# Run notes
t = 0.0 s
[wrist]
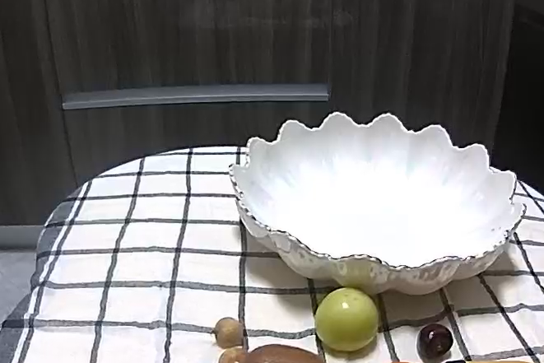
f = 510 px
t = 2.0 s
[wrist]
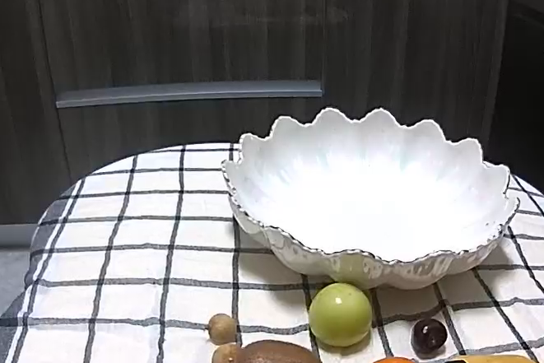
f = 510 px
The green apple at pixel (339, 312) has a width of 0.048 m.
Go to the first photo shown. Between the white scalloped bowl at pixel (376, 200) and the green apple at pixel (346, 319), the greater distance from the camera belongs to the white scalloped bowl.
